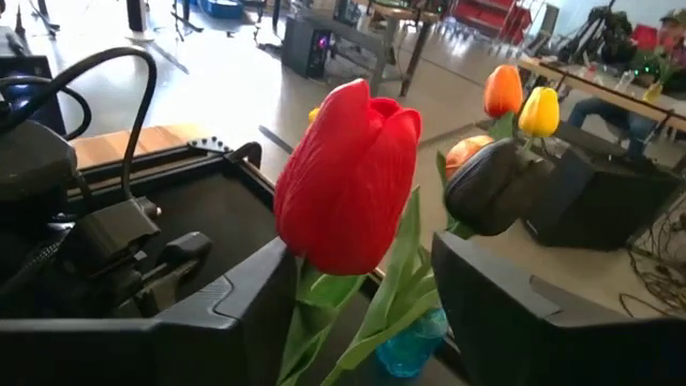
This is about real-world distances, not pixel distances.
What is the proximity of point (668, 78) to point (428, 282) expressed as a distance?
2779mm

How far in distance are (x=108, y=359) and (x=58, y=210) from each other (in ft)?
0.970

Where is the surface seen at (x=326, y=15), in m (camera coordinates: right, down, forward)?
(-0.134, -1.657, 3.306)

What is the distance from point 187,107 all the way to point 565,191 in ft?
8.156

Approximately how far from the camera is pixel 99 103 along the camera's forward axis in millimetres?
2263

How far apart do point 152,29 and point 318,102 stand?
197.9 centimetres

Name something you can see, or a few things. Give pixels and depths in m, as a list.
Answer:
- red tulip (348, 176): 0.090 m
- dark tulip (488, 188): 0.147 m

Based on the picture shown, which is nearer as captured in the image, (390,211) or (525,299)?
(525,299)

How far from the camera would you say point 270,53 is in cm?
375.5

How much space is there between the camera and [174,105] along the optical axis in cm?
244.8

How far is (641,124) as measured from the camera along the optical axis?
2296 mm

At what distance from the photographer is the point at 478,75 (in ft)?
15.562

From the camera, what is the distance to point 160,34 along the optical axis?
3436mm

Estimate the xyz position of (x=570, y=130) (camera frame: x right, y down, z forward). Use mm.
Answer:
(1537, -396, 2305)

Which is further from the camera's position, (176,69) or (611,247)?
(176,69)

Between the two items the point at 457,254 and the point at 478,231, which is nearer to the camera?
the point at 457,254

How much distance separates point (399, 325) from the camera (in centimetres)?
18.8

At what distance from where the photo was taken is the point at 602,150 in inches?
80.45
